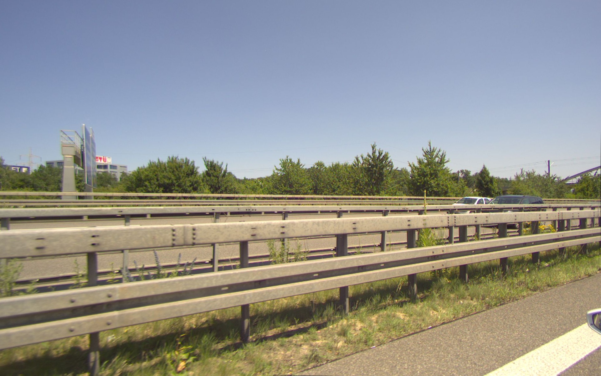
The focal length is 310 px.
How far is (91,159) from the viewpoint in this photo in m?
31.5

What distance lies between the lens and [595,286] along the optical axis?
16.9ft

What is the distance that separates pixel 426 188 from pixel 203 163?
97.1 ft

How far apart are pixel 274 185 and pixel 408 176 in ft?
65.0

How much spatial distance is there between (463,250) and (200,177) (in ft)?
135

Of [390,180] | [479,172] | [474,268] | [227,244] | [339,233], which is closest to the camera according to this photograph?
[227,244]

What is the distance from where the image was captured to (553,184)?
184 ft

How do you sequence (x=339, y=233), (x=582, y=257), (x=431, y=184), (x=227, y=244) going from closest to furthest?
(x=227, y=244) < (x=339, y=233) < (x=582, y=257) < (x=431, y=184)

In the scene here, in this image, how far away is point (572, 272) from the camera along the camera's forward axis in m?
6.04

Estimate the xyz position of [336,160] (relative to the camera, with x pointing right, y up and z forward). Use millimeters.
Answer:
(5767, 4916, 52437)

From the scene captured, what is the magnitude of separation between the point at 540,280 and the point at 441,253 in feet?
8.25

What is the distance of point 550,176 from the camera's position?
57172 millimetres

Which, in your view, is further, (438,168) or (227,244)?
(438,168)

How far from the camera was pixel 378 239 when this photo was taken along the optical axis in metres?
7.29

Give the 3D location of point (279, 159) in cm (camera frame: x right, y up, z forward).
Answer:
(-362, 469, 4830)

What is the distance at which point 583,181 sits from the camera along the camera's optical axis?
200ft

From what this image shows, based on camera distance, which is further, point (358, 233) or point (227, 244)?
point (358, 233)

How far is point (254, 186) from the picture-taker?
46963 millimetres

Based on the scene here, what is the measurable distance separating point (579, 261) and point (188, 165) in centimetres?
4151

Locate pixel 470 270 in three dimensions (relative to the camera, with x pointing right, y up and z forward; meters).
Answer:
(3.14, -1.44, 5.79)

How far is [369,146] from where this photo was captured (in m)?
33.2

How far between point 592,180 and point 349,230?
273ft

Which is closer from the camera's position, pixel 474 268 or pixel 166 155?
pixel 474 268
